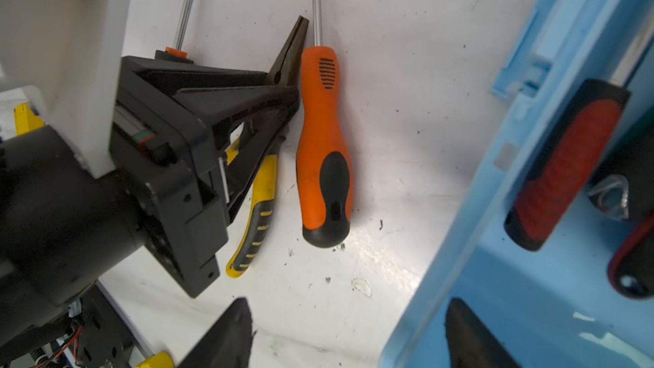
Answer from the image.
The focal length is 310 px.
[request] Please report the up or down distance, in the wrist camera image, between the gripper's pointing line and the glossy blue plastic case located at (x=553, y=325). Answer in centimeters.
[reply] down 4.5
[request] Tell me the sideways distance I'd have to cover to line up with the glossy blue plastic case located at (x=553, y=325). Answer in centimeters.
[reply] right 9.5
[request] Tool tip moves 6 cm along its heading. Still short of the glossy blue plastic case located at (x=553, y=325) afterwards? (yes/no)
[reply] No.
